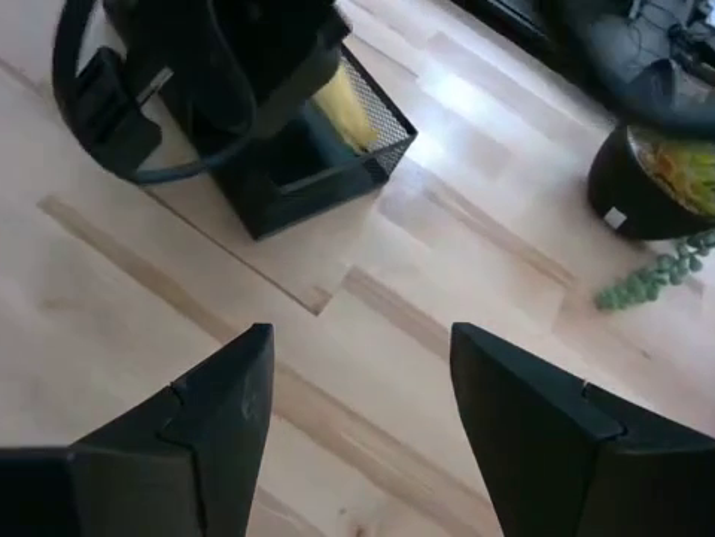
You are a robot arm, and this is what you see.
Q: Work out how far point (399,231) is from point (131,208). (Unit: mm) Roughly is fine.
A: About 165 mm.
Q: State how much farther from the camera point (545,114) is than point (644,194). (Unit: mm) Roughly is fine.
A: About 91 mm.
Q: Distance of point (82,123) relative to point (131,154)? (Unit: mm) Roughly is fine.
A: About 25 mm.
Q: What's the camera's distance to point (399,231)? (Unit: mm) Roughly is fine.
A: About 322 mm.
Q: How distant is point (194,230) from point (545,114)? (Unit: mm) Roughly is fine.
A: About 324 mm.
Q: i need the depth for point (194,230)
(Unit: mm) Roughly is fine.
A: About 275 mm.
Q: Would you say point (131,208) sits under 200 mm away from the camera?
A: No.
